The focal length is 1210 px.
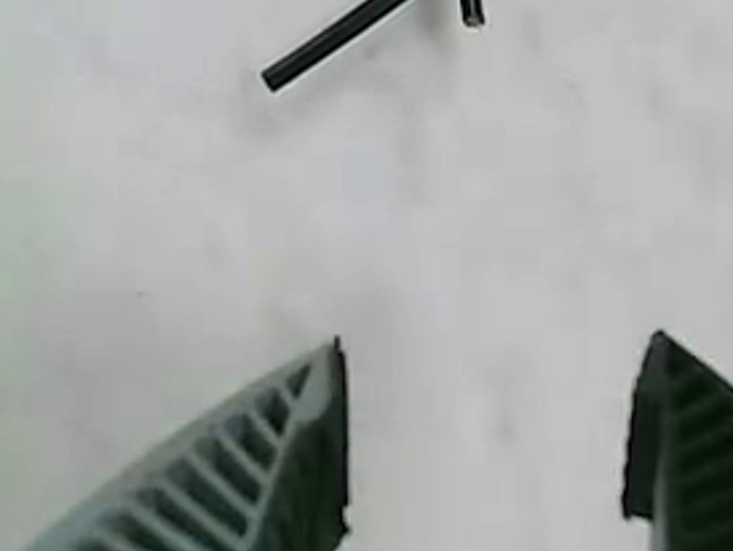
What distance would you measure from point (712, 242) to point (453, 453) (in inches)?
2.02

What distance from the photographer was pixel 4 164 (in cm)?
21.6

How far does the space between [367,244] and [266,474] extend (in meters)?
0.091

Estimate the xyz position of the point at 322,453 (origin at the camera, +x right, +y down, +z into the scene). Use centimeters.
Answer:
(-0.4, 1.7, 12.0)

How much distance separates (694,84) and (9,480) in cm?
12.9

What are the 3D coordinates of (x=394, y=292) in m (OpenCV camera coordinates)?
(0.005, 0.003, 0.195)

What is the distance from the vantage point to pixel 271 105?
0.674ft

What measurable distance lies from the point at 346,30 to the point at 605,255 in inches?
2.21

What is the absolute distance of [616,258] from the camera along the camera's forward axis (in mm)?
187

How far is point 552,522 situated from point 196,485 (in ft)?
0.287

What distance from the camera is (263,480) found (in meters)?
0.109

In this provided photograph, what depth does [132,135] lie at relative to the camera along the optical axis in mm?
211

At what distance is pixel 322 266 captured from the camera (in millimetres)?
199

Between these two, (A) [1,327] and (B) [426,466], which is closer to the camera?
(B) [426,466]

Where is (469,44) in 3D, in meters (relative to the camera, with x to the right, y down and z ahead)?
(0.017, -0.039, 0.198)

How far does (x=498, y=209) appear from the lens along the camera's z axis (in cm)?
19.3

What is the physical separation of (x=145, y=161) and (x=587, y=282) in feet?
0.258

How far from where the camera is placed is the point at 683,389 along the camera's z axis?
4.83 inches

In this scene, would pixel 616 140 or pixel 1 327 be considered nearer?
pixel 616 140

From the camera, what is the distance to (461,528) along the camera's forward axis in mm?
186
